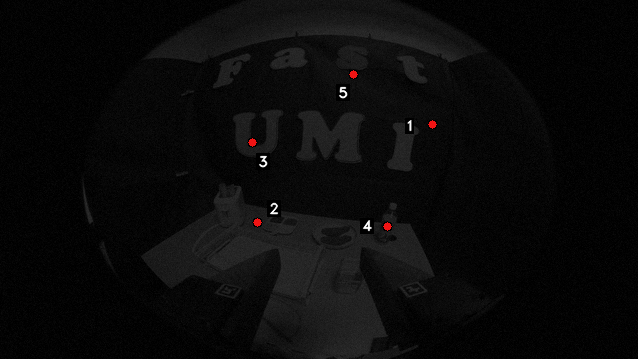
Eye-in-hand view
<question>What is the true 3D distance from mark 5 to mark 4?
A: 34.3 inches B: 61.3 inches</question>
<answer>A</answer>
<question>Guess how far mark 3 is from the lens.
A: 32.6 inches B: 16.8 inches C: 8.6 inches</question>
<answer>A</answer>
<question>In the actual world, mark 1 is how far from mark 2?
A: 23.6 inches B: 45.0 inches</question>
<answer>B</answer>
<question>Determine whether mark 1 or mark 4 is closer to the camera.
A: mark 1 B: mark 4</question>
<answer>B</answer>
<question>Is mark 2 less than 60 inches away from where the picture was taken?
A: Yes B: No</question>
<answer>A</answer>
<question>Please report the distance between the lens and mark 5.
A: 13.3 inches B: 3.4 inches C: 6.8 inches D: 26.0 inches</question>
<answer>D</answer>
